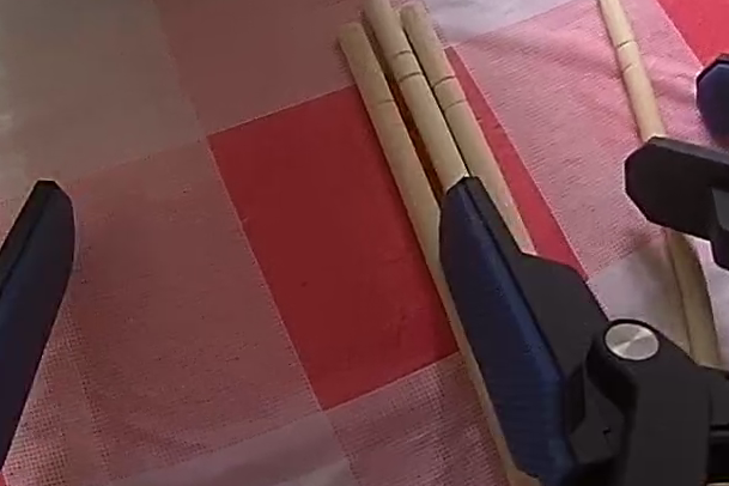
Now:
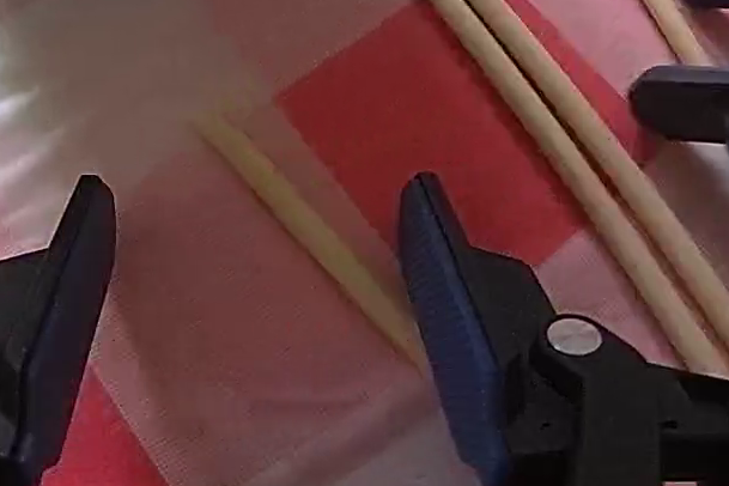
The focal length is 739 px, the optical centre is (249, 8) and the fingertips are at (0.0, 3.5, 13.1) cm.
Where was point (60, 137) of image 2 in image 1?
[5, 122]
